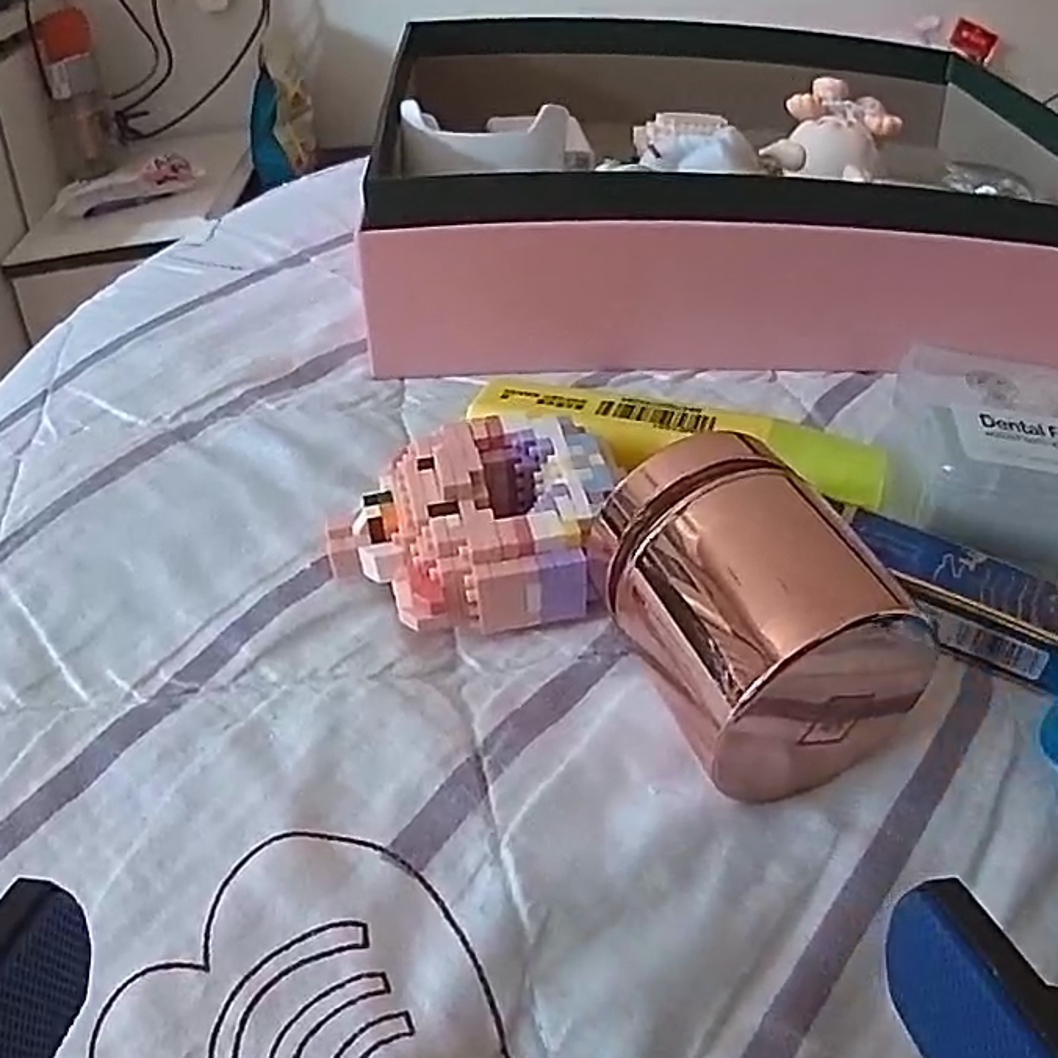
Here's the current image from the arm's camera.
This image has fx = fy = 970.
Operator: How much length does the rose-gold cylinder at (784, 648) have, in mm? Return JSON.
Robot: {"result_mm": 66}
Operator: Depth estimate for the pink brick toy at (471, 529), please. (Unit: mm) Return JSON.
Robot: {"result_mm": 188}
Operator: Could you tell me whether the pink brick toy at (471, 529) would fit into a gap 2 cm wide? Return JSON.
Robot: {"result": false}
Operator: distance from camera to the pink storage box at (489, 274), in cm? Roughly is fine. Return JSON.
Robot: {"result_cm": 25}
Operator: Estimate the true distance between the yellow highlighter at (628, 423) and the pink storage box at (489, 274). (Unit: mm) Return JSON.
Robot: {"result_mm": 60}
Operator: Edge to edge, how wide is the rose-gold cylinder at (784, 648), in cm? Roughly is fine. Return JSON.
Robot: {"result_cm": 4}
